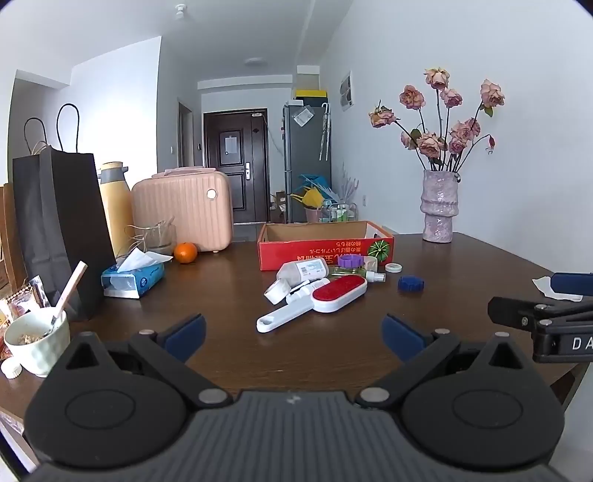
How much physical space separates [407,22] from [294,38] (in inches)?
89.14

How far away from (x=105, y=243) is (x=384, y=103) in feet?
5.80

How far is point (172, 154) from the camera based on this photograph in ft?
10.40

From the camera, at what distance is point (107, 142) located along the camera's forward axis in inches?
97.21

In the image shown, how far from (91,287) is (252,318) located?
342mm

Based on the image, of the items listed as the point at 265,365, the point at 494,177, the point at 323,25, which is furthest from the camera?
the point at 323,25

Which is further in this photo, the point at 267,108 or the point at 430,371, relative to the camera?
the point at 267,108

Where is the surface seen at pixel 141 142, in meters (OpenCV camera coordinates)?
(-1.671, -1.137, 2.543)

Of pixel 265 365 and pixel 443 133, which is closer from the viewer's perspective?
pixel 265 365

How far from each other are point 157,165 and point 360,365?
9.937 ft

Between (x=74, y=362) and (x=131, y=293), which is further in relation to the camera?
(x=131, y=293)

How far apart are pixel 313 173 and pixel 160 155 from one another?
185.4 cm

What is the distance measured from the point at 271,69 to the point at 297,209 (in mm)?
2543

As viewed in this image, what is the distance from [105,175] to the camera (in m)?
0.71

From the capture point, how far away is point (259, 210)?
5.13m

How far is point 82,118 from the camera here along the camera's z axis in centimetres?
233.0

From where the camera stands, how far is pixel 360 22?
66.71 inches

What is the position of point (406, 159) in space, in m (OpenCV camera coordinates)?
(0.639, -0.502, 1.454)

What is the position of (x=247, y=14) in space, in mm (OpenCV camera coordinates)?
(-492, -2425, 2104)

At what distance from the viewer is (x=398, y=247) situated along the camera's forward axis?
0.81 m

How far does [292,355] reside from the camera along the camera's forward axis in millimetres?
350

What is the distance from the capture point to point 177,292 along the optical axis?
21.34 inches

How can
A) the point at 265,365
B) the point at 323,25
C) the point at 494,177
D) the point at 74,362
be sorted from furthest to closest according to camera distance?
1. the point at 323,25
2. the point at 494,177
3. the point at 265,365
4. the point at 74,362
